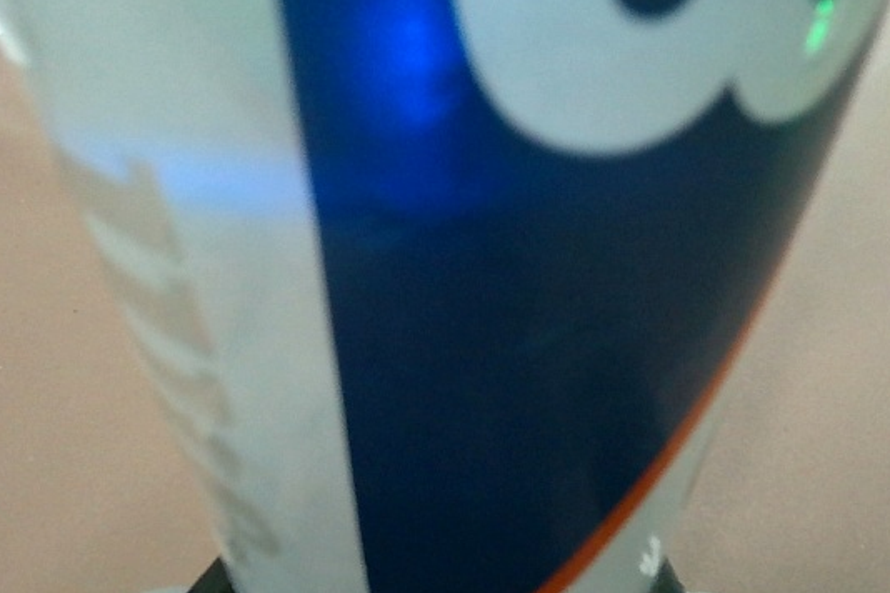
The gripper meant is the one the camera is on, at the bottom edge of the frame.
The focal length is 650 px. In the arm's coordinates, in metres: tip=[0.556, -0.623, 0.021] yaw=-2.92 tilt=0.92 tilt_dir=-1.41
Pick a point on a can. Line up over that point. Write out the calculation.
Can: pixel (504, 282)
Where the gripper would land: (451, 567)
Offset right in the image ≈ 0.005 m
Offset up in the image ≈ -0.015 m (measured parallel to the ground, though from here the point appears above the landing spot)
Image right, in the arm's axes = (cos(yaw), sin(yaw)) = (cos(-2.92), sin(-2.92)) = (-0.976, -0.220)
Image up, in the arm's axes = (-sin(yaw), cos(yaw)) = (0.220, -0.976)
Move = offset right × image right + offset up × image up = 0.005 × (-0.976, -0.220) + (-0.015) × (0.220, -0.976) = (-0.008, 0.014) m
Goal = tip + move = (0.556, -0.623) + (-0.008, 0.014) = (0.548, -0.609) m
Length of the move = √((-0.008)² + 0.014²) = 0.016 m
Lined up before moving (within 0.02 m)? 0.016 < 0.02, so yes
